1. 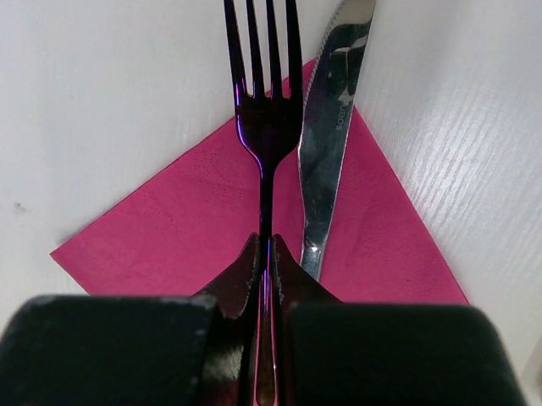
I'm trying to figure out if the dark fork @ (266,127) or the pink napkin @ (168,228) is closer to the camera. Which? The dark fork
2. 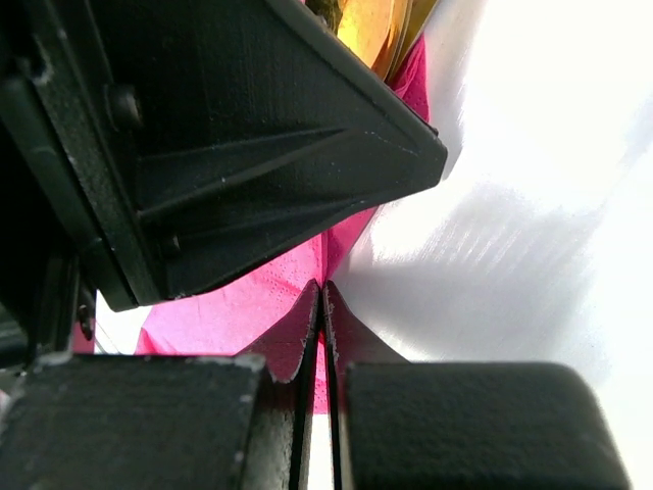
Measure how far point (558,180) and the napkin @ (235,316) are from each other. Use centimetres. Approx. 13.5 cm
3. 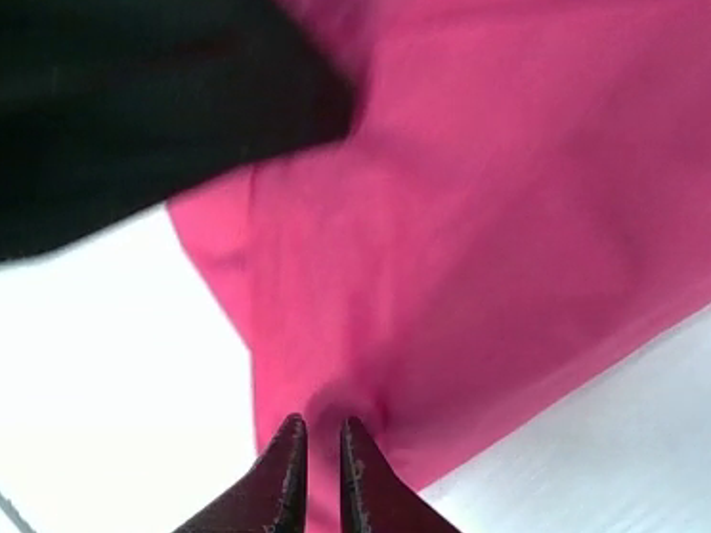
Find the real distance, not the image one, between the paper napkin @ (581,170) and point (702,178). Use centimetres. Approx. 2.0 cm
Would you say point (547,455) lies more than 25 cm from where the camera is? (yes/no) No
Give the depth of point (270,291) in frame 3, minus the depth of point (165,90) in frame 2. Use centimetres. 10.0 cm
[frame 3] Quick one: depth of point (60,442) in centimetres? Approx. 21.4 cm
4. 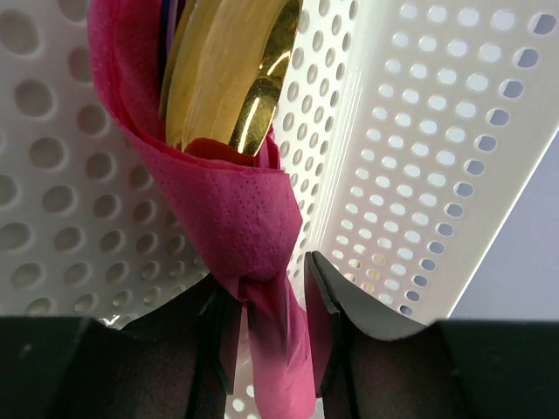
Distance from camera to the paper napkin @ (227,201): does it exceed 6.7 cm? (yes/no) Yes
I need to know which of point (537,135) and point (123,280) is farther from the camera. Point (537,135)
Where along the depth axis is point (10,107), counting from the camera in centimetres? Approx. 7.2 cm
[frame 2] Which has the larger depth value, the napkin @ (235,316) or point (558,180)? The napkin @ (235,316)
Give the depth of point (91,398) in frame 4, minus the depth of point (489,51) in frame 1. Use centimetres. -9.1 cm
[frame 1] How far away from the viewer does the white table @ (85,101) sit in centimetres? Approx. 16.9 cm
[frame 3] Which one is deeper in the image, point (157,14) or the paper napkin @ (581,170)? The paper napkin @ (581,170)
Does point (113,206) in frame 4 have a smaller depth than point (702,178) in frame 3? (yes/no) Yes
